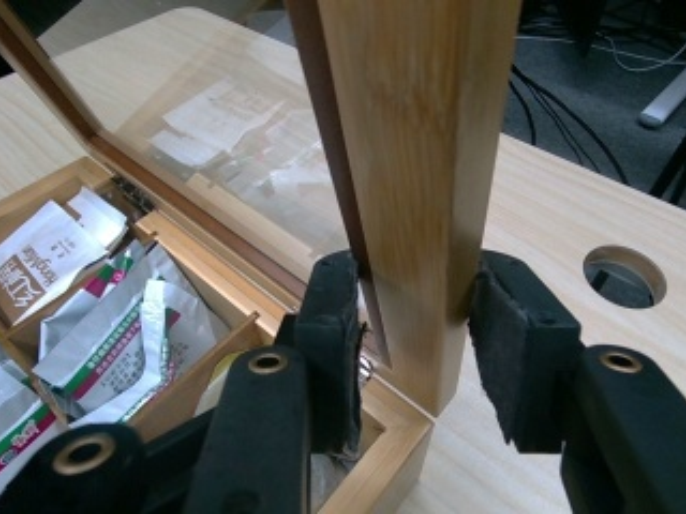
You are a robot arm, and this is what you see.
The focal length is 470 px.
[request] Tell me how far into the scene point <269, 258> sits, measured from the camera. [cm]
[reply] 20.6 centimetres
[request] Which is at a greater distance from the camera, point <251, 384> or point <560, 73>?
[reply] point <560, 73>
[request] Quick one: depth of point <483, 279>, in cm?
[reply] 8.9 centimetres
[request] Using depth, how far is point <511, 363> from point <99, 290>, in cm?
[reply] 18.3 centimetres
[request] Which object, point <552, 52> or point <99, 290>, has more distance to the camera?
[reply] point <552, 52>
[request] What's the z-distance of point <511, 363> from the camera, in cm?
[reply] 7.6 centimetres
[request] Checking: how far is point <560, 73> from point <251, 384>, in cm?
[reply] 182.4 centimetres
